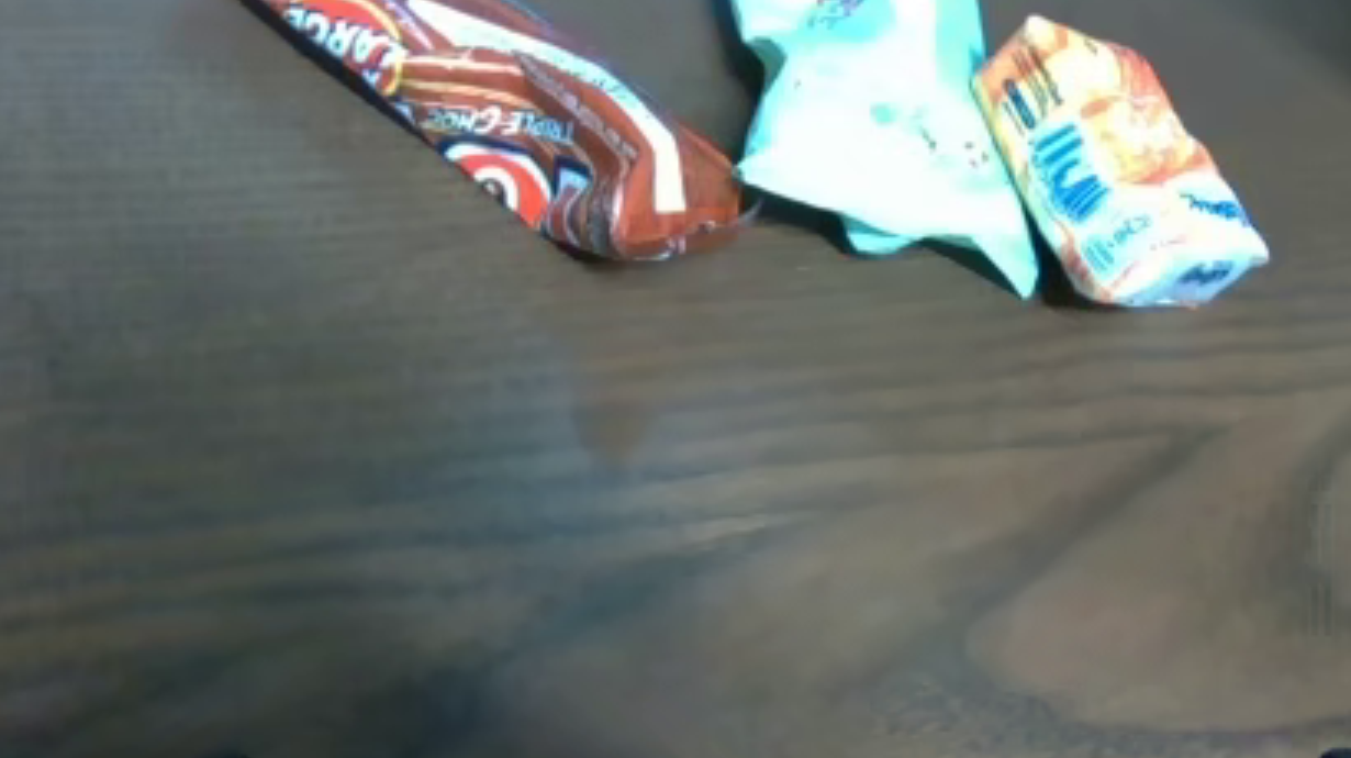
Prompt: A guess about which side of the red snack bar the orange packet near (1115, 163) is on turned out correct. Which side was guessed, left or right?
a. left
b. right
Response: b

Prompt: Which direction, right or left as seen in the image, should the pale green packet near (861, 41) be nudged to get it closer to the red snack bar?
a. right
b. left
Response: b

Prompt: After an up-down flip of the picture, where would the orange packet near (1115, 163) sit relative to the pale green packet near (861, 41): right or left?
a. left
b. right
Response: b

